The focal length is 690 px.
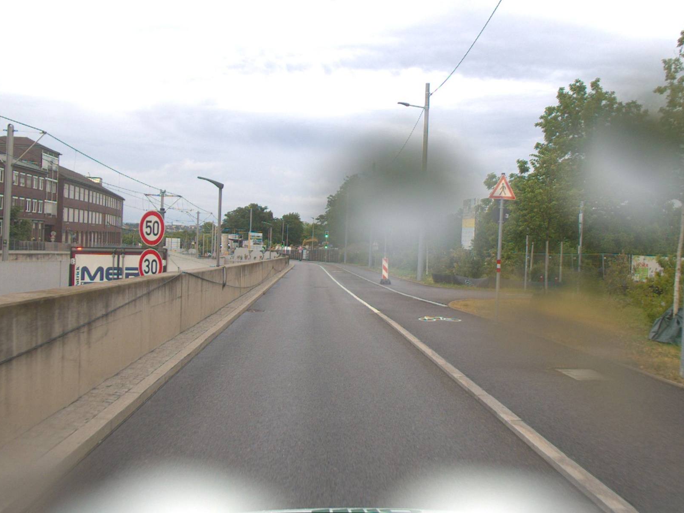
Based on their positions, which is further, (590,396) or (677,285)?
(677,285)

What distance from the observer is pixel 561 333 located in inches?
522

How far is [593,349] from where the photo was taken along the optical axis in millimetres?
10983

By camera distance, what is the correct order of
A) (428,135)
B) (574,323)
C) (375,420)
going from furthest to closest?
(428,135), (574,323), (375,420)

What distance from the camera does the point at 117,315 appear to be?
7.66 meters

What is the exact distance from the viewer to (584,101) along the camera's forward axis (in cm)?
6073

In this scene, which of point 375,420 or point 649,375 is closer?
point 375,420

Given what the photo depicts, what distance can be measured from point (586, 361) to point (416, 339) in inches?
125

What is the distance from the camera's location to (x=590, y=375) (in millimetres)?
8732

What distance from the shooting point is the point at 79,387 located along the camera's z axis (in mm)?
6351

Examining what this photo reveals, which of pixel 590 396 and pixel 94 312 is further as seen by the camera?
pixel 590 396

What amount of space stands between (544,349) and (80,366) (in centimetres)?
733

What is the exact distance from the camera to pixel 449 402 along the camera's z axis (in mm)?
7293

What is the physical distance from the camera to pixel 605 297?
726 inches

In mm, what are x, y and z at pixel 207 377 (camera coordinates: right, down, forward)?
(-1656, 1415, 8448)

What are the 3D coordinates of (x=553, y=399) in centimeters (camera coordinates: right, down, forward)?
(221, 142, 725)

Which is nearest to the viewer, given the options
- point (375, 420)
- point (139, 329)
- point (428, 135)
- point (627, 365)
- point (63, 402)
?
point (63, 402)

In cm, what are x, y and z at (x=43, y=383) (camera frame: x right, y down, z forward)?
(-237, 96, 545)

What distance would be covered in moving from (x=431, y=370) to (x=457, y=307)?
10.9 m

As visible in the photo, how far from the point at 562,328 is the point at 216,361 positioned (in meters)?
7.72

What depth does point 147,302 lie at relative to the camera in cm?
910

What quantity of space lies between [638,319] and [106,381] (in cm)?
1438

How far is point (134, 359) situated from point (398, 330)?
6706 millimetres
